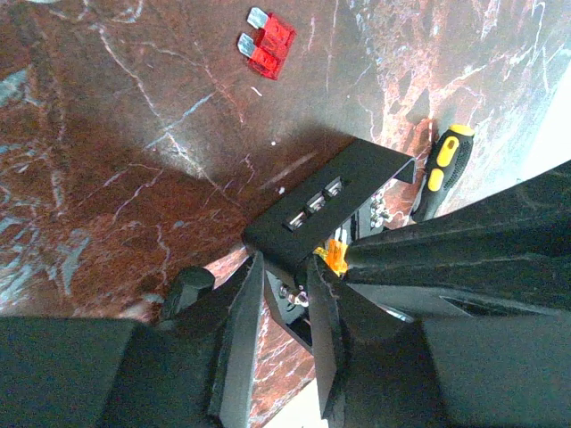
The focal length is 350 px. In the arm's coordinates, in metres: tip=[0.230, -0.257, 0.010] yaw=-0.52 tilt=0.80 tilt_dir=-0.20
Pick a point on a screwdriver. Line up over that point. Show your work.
Screwdriver: pixel (443, 164)
Where the gripper would land: (272, 257)
Error right in the picture ≈ 0.168 m
Error up in the picture ≈ -0.020 m (measured parallel to the ground, though from here the point appears above the landing spot)
Picture right, in the arm's axes = (cos(yaw), sin(yaw)) = (cos(-0.52), sin(-0.52)) = (0.868, -0.497)
Picture up, in the arm's axes = (-sin(yaw), cos(yaw)) = (0.497, 0.868)
Move = error right · picture right + error up · picture up = 0.168 · (0.868, -0.497) + (-0.020) · (0.497, 0.868) = (0.136, -0.101) m
New position = tip + move = (0.230, -0.257) + (0.136, -0.101) = (0.366, -0.358) m
Distance to move = √(0.136² + (-0.101)²) = 0.169 m
Already lined up (within 0.02 m)? 0.169 ≥ 0.02, so no
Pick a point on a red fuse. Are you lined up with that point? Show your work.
Red fuse: pixel (268, 43)
Where the gripper would land: (272, 257)
Error right in the picture ≈ 0.014 m
Error up in the picture ≈ 0.081 m
Picture right, in the arm's axes = (cos(yaw), sin(yaw)) = (cos(-0.52), sin(-0.52)) = (0.868, -0.497)
Picture up, in the arm's axes = (-sin(yaw), cos(yaw)) = (0.497, 0.868)
Move = error right · picture right + error up · picture up = 0.014 · (0.868, -0.497) + 0.081 · (0.497, 0.868) = (0.052, 0.063) m
New position = tip + move = (0.230, -0.257) + (0.052, 0.063) = (0.282, -0.194) m
Distance to move = √(0.052² + 0.063²) = 0.082 m
Lined up (within 0.02 m)? 0.082 ≥ 0.02, so no
